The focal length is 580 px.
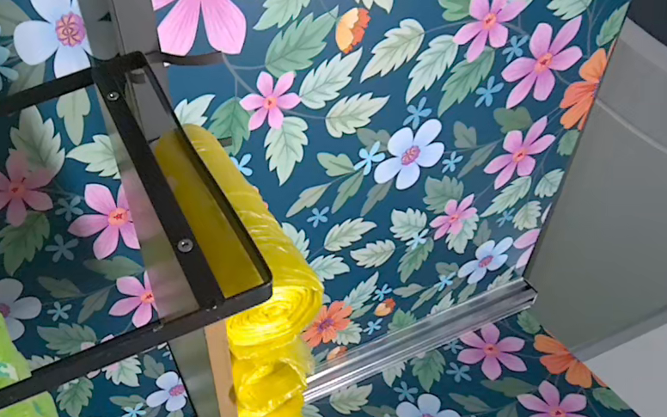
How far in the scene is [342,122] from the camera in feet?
2.151

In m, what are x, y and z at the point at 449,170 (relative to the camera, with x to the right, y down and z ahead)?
(0.132, -0.040, 0.790)

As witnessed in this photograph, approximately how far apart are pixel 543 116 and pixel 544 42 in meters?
0.104

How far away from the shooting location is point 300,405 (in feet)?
1.250

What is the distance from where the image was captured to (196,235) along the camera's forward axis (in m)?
0.294

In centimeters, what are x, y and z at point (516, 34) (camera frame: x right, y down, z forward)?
(17.8, -16.7, 70.5)

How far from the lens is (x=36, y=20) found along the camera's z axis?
0.432 metres

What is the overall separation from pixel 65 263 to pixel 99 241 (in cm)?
4.4

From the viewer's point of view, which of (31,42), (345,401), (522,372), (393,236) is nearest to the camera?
(31,42)

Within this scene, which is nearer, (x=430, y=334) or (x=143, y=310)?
(x=143, y=310)

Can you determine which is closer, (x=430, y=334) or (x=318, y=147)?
(x=318, y=147)

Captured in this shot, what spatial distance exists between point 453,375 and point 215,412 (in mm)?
712

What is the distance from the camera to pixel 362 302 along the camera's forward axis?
34.48 inches

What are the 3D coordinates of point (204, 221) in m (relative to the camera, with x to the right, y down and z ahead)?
(-0.069, 0.007, 0.298)

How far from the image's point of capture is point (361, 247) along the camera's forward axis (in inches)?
31.40

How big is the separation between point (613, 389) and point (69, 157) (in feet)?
2.813

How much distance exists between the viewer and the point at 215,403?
0.326 meters

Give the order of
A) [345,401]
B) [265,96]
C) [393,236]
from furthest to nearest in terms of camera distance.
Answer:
[345,401], [393,236], [265,96]

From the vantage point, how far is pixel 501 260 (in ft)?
3.233

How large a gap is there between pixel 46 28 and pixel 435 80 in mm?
412

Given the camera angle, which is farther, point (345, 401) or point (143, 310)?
point (345, 401)

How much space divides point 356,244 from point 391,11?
0.289m

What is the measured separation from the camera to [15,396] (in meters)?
0.228
